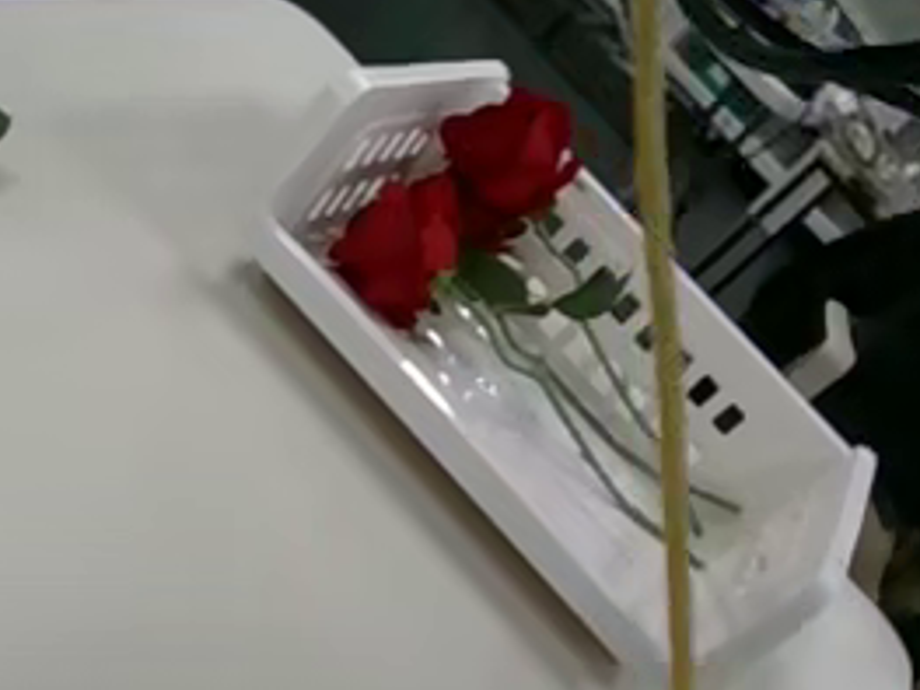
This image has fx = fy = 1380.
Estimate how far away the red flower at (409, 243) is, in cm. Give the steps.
Physical size ~ 5.8 cm
Edges: (364, 207), (444, 271)
Size in pixels = sqrt((444 - 364)**2 + (271 - 207)**2) = 102 px
Depth = focal length * physical size / size in pixels = 1380 * 5.8 / 102 = 78.5 cm
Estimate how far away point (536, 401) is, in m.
0.869
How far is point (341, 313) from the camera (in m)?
0.725
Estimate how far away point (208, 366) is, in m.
0.674
